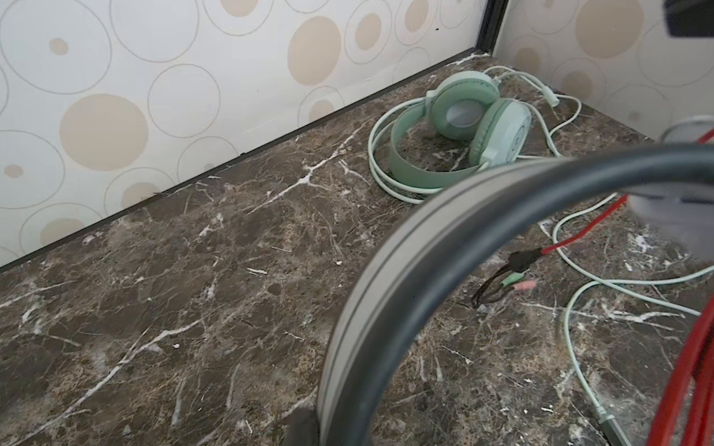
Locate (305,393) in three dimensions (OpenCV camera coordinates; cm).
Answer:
(-5.4, 16.1, 37.8)

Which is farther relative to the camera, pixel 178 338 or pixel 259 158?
pixel 259 158

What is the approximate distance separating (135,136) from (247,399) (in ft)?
1.199

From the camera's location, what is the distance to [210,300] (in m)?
0.435

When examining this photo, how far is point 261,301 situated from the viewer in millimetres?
437

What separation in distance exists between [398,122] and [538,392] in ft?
1.199

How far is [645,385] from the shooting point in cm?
40.1

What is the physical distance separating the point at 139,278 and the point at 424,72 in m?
0.631

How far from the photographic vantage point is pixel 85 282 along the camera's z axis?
443 millimetres

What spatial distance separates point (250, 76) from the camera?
1.824 feet

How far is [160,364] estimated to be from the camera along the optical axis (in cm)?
38.9

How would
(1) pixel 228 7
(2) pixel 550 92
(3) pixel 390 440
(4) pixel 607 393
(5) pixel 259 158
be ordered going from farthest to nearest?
(2) pixel 550 92 → (5) pixel 259 158 → (1) pixel 228 7 → (4) pixel 607 393 → (3) pixel 390 440

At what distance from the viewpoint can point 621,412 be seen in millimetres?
384

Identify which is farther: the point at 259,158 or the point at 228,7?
the point at 259,158

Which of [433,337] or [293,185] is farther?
[293,185]

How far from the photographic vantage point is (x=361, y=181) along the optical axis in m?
0.563

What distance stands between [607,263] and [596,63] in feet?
1.361

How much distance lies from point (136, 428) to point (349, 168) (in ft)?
1.330

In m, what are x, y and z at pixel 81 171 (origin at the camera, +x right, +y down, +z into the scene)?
(-0.375, -0.065, 0.477)

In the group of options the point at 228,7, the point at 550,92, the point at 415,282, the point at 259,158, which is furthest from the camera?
the point at 550,92

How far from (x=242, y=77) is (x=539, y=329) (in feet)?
1.649

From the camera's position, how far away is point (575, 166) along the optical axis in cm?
6.9

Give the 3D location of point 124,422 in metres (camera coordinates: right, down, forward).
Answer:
(-0.230, 0.183, 0.354)
